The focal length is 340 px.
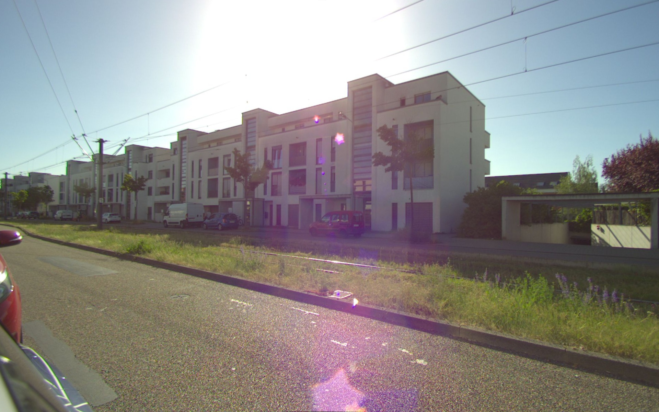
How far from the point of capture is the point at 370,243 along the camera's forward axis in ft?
59.7

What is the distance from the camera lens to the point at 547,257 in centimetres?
1231

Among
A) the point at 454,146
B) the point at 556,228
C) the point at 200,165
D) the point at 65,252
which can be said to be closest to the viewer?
the point at 65,252

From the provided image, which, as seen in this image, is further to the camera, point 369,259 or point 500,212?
point 500,212

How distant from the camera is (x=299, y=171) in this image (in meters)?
35.7

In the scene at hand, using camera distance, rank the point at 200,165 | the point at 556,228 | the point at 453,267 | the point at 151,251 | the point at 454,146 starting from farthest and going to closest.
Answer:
the point at 200,165 > the point at 556,228 > the point at 454,146 > the point at 151,251 > the point at 453,267

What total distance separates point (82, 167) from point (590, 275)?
3747 inches

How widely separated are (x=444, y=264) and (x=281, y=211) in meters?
27.5

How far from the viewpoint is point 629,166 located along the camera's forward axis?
2403cm

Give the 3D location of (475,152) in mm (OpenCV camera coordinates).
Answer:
(14239, -4770, 32291)

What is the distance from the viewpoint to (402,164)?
19814mm

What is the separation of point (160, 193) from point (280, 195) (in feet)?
107

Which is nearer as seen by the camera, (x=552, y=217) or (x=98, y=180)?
(x=552, y=217)

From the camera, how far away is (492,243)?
1820cm

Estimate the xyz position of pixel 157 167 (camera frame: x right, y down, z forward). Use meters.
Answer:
(-28.75, -6.22, 58.84)

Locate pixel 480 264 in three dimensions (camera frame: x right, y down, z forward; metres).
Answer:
(4.63, 1.73, 10.17)

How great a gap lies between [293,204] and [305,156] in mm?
4926

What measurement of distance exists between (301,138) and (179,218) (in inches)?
571

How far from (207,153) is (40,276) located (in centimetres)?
3993

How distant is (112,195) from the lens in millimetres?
65198

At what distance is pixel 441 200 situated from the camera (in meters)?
25.6

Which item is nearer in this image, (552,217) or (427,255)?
(427,255)

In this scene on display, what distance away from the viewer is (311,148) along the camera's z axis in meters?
33.8
